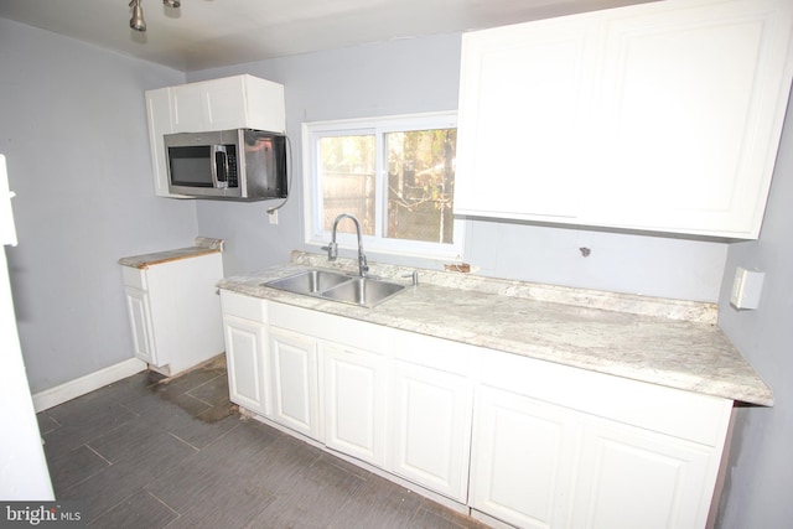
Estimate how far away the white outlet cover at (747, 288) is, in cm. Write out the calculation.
Edge pixels: (750, 269), (742, 310)
Actual size ≈ 14.3 cm
Apparent size = √((750 - 742)² + (310 - 269)²) = 42 px
Focal length ≈ 360 px
Depth = focal length × actual size / apparent size = 360 × 14.3 / 42 = 122.6 cm
